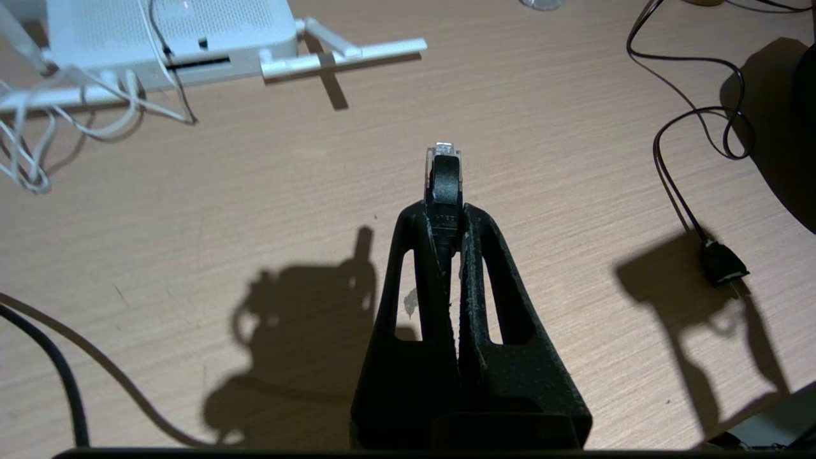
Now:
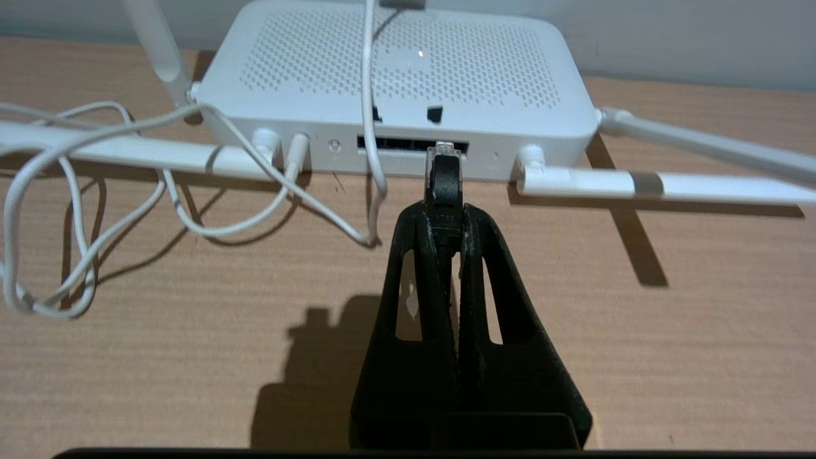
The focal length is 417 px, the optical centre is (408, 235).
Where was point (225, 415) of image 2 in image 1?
[148, 207]
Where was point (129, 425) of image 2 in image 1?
[105, 222]
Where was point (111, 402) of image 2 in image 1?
[90, 217]
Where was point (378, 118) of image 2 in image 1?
[171, 53]
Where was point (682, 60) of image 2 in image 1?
out of view
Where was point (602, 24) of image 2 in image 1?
out of view
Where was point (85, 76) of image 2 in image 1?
out of view
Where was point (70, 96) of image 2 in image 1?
out of view
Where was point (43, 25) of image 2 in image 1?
out of view
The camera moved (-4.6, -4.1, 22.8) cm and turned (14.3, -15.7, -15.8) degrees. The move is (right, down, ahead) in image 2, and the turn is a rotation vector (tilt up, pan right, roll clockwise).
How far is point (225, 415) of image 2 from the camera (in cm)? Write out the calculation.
Same point in image 1: (148, 207)
Lens distortion: small
With the camera's turn undone = (148, 207) rotated by (-14.3, 15.7, 15.8) degrees = (288, 261)
Shift in y = 261 − 415 = -154 px
Pixels from centre = 261 − 235 = 26 px
Depth = (focal length × move down − pixels from centre × move ahead) ÷ shift = (417 × (-4.1) − 26 × 22.8) ÷ (-154) = (-1709.7 − 592.8) ÷ (-154) = -2302.5 ÷ (-154) = 15.0 cm
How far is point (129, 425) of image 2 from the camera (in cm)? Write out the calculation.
Same point in image 1: (105, 222)
Lens distortion: small
With the camera's turn undone = (105, 222) rotated by (-14.3, 15.7, 15.8) degrees = (252, 264)
Shift in y = 264 − 425 = -161 px
Pixels from centre = 264 − 235 = 29 px
Depth = (focal length × move down − pixels from centre × move ahead) ÷ shift = (417 × (-4.1) − 29 × 22.8) ÷ (-161) = (-1709.7 − 661.2) ÷ (-161) = -2370.9 ÷ (-161) = 14.7 cm
